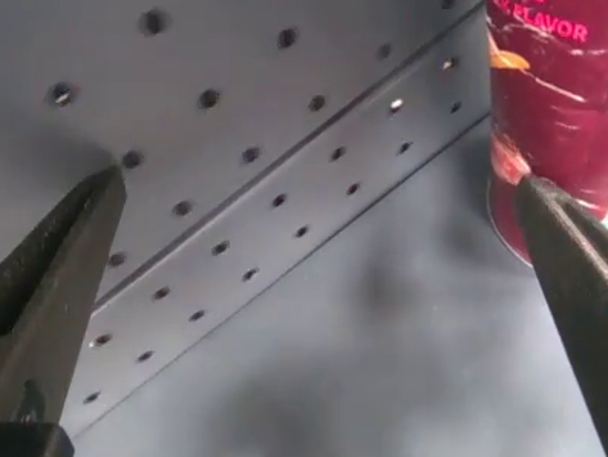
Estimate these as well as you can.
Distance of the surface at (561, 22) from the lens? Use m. 0.096 metres
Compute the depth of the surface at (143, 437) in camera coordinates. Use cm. 18.3 centimetres
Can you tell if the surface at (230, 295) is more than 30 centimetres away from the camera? no
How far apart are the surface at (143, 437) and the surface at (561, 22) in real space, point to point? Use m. 0.182 metres
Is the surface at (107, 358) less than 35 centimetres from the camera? yes
